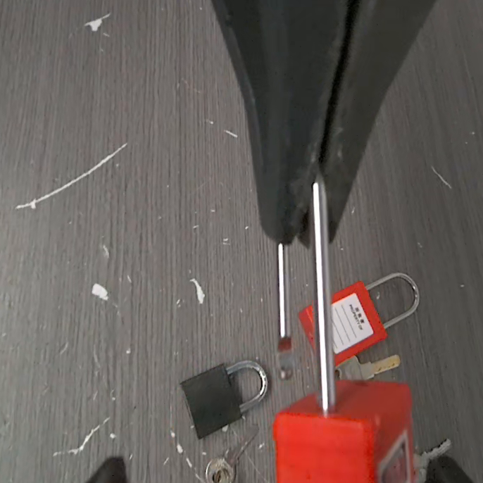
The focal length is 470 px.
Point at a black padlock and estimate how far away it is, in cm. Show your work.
Location: (215, 402)
Opposite edges: (190, 410), (267, 375)
Apparent span = √((267 − 190)² + (410 − 375)²) = 85 px
Actual span ≈ 5.2 cm
Distance = focal length × actual span / apparent span = 470 × 5.2 / 85 = 28.8 cm
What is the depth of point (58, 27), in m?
0.352
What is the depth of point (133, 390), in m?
0.283
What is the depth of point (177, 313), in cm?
30.4
